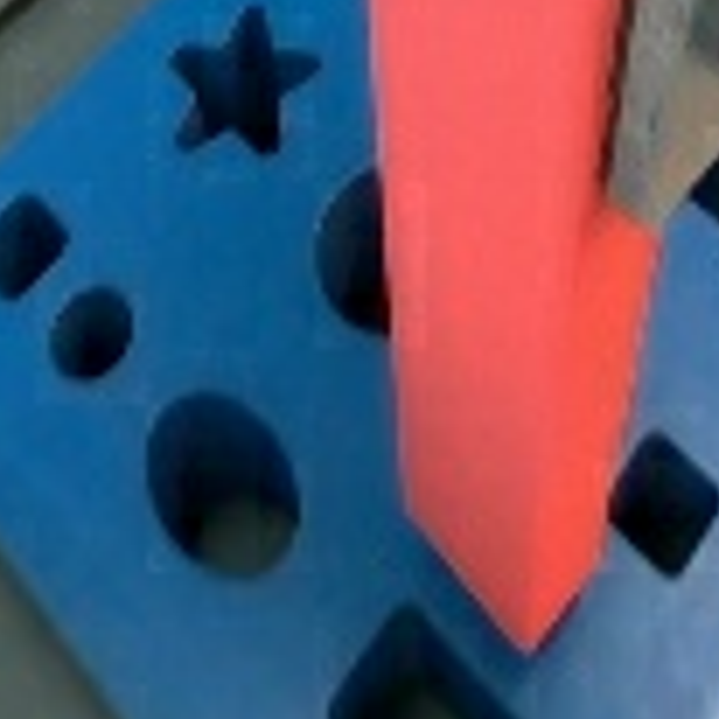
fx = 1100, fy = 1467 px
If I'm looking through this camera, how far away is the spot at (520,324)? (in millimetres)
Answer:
165 millimetres
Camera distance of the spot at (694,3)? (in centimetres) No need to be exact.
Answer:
11 centimetres
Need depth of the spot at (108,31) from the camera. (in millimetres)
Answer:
406 millimetres
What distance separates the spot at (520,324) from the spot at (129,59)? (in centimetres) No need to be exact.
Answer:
20 centimetres
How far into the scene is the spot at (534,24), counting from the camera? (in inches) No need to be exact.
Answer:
5 inches
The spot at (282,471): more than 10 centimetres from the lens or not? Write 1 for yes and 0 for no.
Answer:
1
